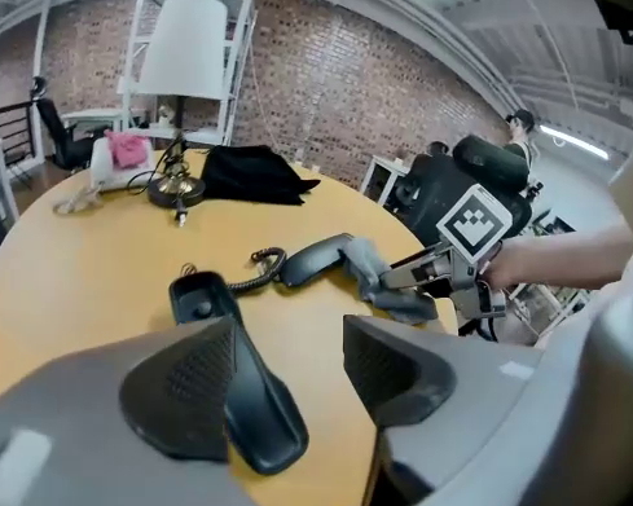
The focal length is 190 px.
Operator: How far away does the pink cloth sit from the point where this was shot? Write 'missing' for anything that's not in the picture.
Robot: 30.8 cm
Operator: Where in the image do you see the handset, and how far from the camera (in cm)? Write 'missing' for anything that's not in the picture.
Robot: <313, 260>, 30.0 cm
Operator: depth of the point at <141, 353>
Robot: 4.1 cm
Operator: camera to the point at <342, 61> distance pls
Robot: 165.7 cm
